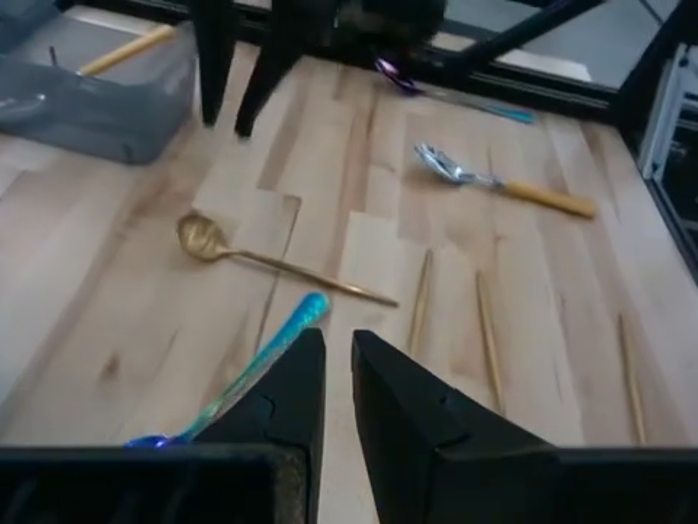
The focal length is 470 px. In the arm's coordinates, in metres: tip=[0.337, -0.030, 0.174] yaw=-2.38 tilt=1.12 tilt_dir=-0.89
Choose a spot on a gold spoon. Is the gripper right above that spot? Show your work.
Gold spoon: pixel (202, 240)
Spot straight below the gripper: below the image
Error right in the image ≈ -0.056 m
Error up in the image ≈ 0.199 m
Image right, in the arm's axes = (cos(yaw), sin(yaw)) = (cos(-2.38), sin(-2.38)) = (-0.724, -0.690)
Image up, in the arm's axes = (-sin(yaw), cos(yaw)) = (0.690, -0.724)
Move = error right * image right + error up * image up = -0.056 * (-0.724, -0.690) + 0.199 * (0.690, -0.724) = (0.178, -0.105) m
New position = tip + move = (0.337, -0.030) + (0.178, -0.105) = (0.515, -0.135) m
Length of the move = sqrt(0.178^2 + (-0.105)^2) = 0.207 m
Lined up (within 0.02 m)? 0.207 >= 0.02, so no
